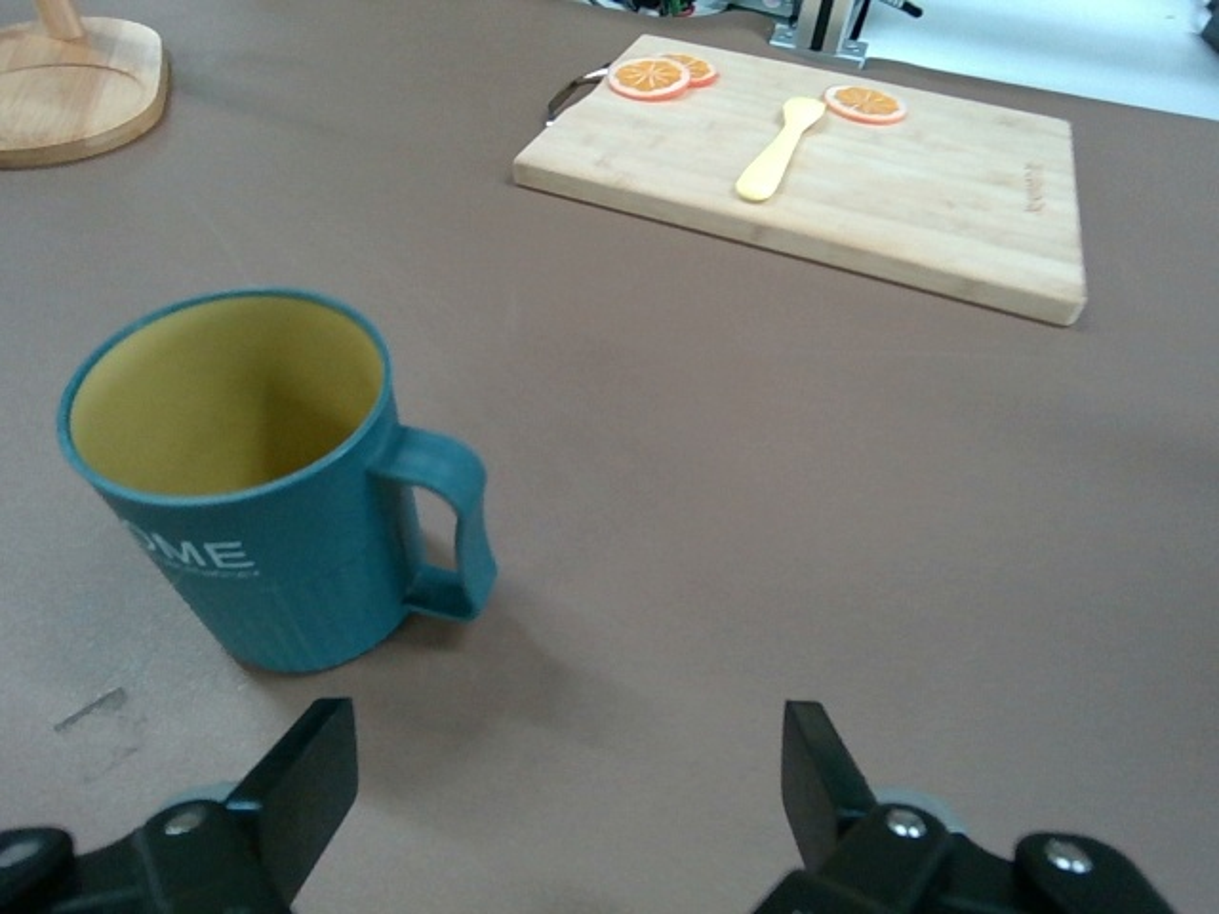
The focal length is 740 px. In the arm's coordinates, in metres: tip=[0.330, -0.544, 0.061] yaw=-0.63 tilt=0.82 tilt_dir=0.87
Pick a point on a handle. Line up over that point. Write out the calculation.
Handle: at (421, 457)
Where the gripper would land: (566, 834)
Gap right in the picture ~ -0.041 m
Gap up in the picture ~ 0.072 m
Picture right, in the arm's axes = (cos(yaw), sin(yaw)) = (cos(-0.63), sin(-0.63)) = (0.808, -0.589)
Picture up, in the arm's axes = (-sin(yaw), cos(yaw)) = (0.589, 0.808)
Move = gap right * picture right + gap up * picture up = -0.041 * (0.808, -0.589) + 0.072 * (0.589, 0.808) = (0.009, 0.082) m
New position = tip + move = (0.330, -0.544) + (0.009, 0.082) = (0.339, -0.462) m
Distance to move = sqrt(0.009**2 + 0.082**2) = 0.082 m
Lined up already (within 0.02 m)? 0.082 >= 0.02, so no
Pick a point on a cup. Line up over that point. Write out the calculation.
Cup: at (231, 419)
Where the gripper would land: (566, 834)
Gap right in the picture ~ -0.113 m
Gap up in the picture ~ 0.109 m
Picture right, in the arm's axes = (cos(yaw), sin(yaw)) = (cos(-0.63), sin(-0.63)) = (0.808, -0.589)
Picture up, in the arm's axes = (-sin(yaw), cos(yaw)) = (0.589, 0.808)
Move = gap right * picture right + gap up * picture up = -0.113 * (0.808, -0.589) + 0.109 * (0.589, 0.808) = (-0.027, 0.155) m
New position = tip + move = (0.330, -0.544) + (-0.027, 0.155) = (0.303, -0.389) m
Distance to move = sqrt((-0.027)**2 + 0.155**2) = 0.157 m
Lined up already (within 0.02 m)? 0.157 >= 0.02, so no
